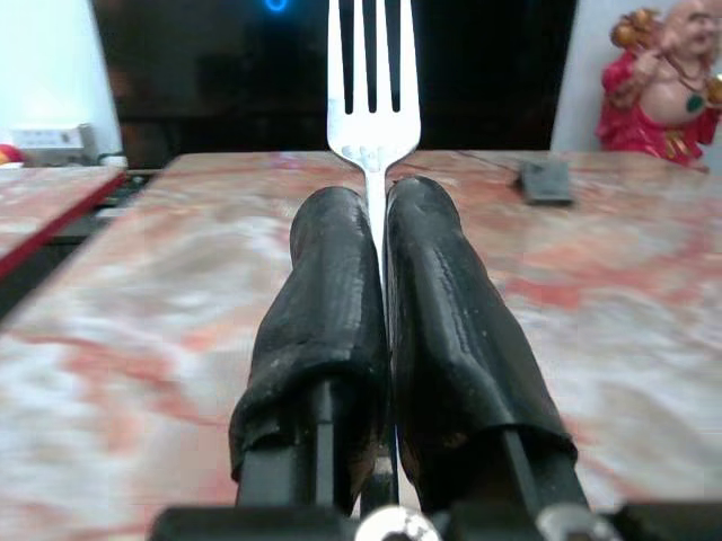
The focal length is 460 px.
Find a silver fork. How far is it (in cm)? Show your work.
Pixel: (377, 140)
Edges: (329, 144), (416, 144)
Size in the image = 416 − 329 = 87 px
Actual size ≈ 2.1 cm
Depth = focal length × actual size / size in the image = 460 × 2.1 / 87 = 11.1 cm
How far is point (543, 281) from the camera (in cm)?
41.3
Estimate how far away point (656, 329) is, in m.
0.35
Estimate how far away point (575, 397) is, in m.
0.28
